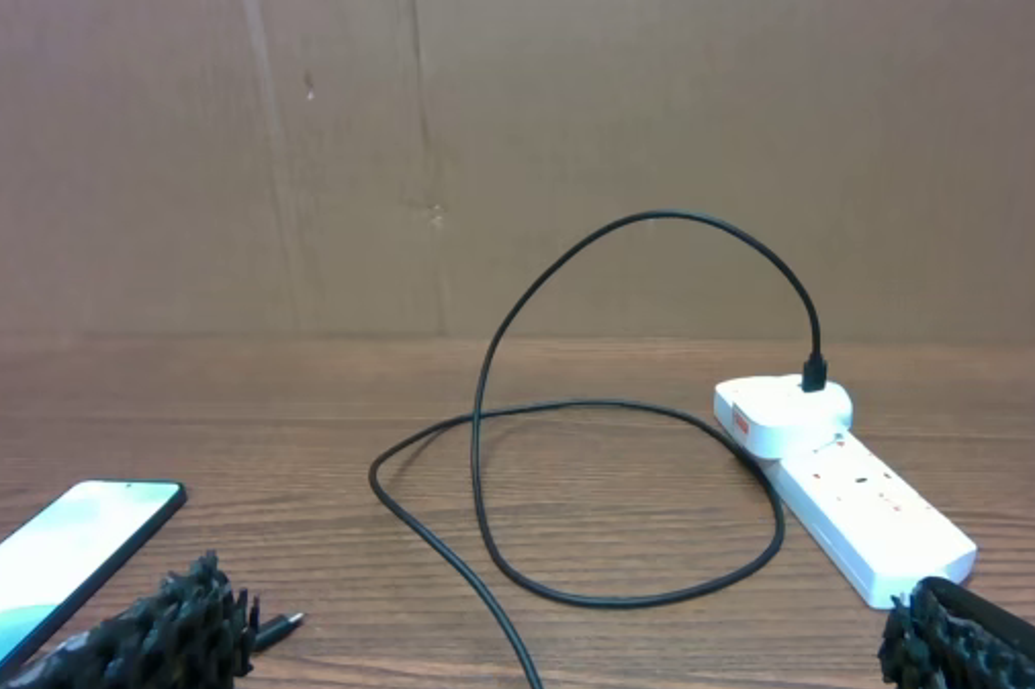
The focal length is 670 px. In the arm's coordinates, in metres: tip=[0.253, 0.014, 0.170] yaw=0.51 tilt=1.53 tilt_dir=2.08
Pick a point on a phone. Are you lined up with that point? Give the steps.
Phone: at (11, 600)
Spot straight below the gripper: below the image
Offset right in the image ~ -0.295 m
Offset up in the image ~ 0.172 m
Image right, in the arm's axes = (cos(yaw), sin(yaw)) = (cos(0.51), sin(0.51)) = (0.873, 0.488)
Image up, in the arm's axes = (-sin(yaw), cos(yaw)) = (-0.488, 0.873)
Move = offset right * image right + offset up * image up = -0.295 * (0.873, 0.488) + 0.172 * (-0.488, 0.873) = (-0.341, 0.006) m
Goal = tip + move = (0.253, 0.014) + (-0.341, 0.006) = (-0.088, 0.020) m
Distance to move = sqrt((-0.341)**2 + 0.006**2) = 0.341 m
Lined up (within 0.02 m)? 0.341 >= 0.02, so no
